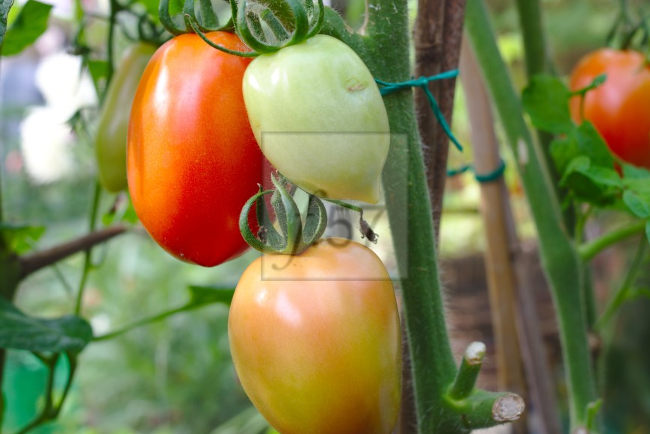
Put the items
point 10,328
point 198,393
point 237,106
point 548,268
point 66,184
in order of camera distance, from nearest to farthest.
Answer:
point 237,106 → point 10,328 → point 548,268 → point 198,393 → point 66,184

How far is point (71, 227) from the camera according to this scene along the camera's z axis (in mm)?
2128

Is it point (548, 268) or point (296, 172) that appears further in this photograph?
point (548, 268)

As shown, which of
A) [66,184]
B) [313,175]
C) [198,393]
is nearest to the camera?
[313,175]

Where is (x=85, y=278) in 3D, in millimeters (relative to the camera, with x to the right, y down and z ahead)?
(-206, 53, 590)

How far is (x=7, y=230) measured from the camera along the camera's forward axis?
516mm

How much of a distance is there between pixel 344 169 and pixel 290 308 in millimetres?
68

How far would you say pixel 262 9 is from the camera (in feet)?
0.99

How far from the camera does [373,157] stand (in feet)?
0.86

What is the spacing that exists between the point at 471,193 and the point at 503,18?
817 mm

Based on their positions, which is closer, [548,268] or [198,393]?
[548,268]

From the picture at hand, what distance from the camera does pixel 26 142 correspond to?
1.07 metres

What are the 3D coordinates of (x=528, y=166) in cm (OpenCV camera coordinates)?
(17, -4, 56)

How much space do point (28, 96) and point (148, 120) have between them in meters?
2.22

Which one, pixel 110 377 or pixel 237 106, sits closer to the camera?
pixel 237 106

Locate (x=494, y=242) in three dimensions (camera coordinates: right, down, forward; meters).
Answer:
(0.18, 0.03, 0.73)

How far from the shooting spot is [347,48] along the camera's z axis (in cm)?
26

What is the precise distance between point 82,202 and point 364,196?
2.30 meters

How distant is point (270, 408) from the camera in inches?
11.8

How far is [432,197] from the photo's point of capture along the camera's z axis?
0.44m

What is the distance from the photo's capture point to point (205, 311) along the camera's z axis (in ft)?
6.22

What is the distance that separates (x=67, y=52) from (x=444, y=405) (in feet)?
1.30

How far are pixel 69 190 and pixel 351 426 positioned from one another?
7.56 feet
